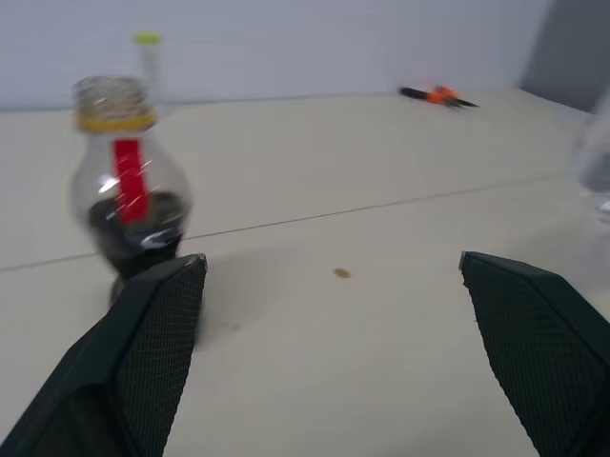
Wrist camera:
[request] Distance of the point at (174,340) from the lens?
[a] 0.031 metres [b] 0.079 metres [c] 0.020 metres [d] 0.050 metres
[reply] [b] 0.079 metres
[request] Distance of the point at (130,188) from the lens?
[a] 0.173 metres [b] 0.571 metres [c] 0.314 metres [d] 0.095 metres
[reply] [a] 0.173 metres
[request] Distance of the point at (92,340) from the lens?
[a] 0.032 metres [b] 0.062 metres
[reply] [b] 0.062 metres
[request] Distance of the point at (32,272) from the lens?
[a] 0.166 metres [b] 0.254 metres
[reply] [b] 0.254 metres
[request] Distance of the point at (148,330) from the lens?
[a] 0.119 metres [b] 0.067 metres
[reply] [b] 0.067 metres
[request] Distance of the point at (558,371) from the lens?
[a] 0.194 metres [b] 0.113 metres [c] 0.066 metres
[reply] [c] 0.066 metres
